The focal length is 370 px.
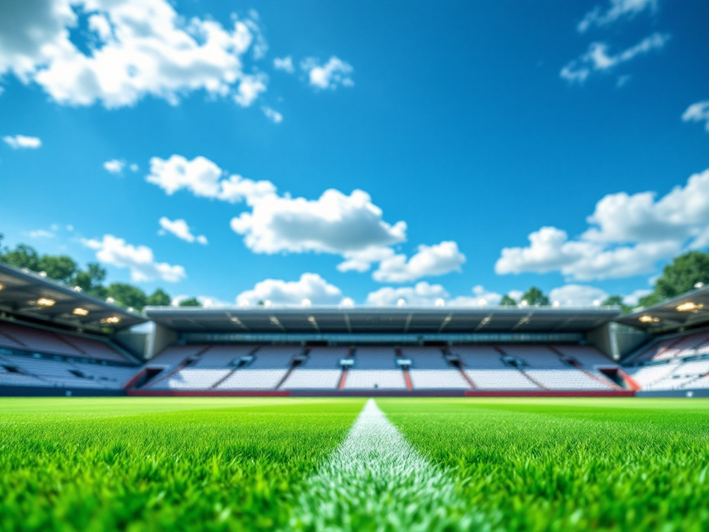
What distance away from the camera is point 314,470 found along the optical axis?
143 cm

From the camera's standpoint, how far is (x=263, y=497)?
91cm

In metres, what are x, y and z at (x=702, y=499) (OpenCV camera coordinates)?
(0.82, 0.55, 0.84)

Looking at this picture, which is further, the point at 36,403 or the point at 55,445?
the point at 36,403

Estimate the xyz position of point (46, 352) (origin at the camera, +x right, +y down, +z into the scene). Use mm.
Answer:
(-22374, 6320, 27442)

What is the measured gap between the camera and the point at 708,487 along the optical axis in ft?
3.10

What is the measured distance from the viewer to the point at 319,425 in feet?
13.3

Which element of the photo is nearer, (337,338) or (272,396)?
(272,396)

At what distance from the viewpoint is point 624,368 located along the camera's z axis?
32.6 m

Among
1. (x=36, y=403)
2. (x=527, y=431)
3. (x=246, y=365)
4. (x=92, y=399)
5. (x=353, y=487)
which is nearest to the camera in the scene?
(x=353, y=487)

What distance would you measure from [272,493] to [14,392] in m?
26.6

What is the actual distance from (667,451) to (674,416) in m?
5.70

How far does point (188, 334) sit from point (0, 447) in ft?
136

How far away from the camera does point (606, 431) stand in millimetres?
3157

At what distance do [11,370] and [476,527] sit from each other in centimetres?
3078

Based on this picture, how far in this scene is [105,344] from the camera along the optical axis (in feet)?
115

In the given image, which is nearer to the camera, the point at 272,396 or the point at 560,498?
the point at 560,498

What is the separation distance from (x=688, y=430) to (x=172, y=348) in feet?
135

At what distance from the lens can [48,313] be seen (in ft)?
96.8

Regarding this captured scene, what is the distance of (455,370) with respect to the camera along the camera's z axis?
3249 cm

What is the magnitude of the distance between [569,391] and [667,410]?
23.0 meters

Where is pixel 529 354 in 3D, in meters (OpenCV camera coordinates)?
(17.35, 8.82, 35.85)

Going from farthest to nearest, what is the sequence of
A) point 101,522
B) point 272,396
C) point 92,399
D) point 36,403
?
point 272,396 > point 92,399 > point 36,403 > point 101,522
